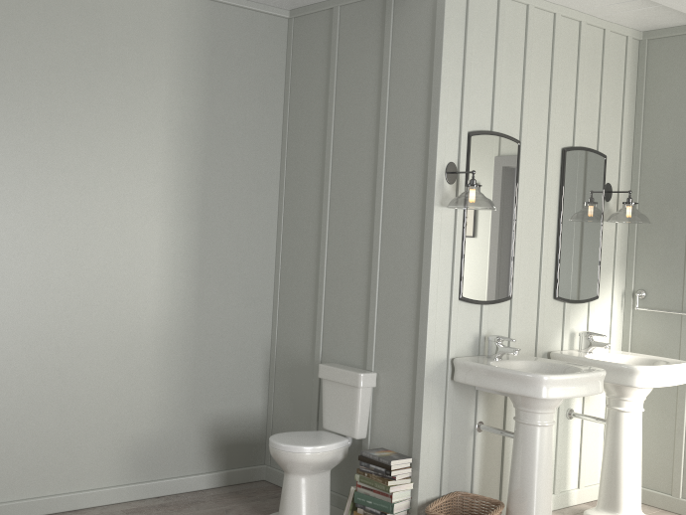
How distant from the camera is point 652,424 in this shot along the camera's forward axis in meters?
5.46

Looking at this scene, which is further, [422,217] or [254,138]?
[254,138]

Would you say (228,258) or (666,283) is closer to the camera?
(228,258)

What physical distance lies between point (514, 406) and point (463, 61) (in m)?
1.70

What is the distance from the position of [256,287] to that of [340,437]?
104cm

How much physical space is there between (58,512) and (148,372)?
843 mm

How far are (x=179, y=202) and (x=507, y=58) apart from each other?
1.88m

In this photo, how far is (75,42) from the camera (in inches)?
166

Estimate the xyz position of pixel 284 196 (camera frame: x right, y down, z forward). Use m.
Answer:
(-0.34, -0.36, 5.16)

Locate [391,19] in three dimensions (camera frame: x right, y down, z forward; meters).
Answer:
(0.25, -1.22, 4.56)

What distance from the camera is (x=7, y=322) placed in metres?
4.06

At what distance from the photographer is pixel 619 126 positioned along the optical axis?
214 inches

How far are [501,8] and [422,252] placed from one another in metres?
1.33

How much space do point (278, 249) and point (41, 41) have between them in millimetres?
1831

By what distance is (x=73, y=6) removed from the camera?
4.21 metres

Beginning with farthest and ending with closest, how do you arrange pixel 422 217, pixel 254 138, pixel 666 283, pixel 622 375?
pixel 666 283, pixel 254 138, pixel 622 375, pixel 422 217

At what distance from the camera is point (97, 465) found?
4448 millimetres

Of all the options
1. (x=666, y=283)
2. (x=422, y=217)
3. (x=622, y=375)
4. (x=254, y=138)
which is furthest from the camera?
(x=666, y=283)

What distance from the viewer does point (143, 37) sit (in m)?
4.49

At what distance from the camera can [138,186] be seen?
178 inches

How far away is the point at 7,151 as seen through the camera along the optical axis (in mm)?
4009

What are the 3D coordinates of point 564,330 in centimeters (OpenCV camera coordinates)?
(122, 40, 514)

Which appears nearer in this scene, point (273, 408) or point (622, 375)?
point (622, 375)
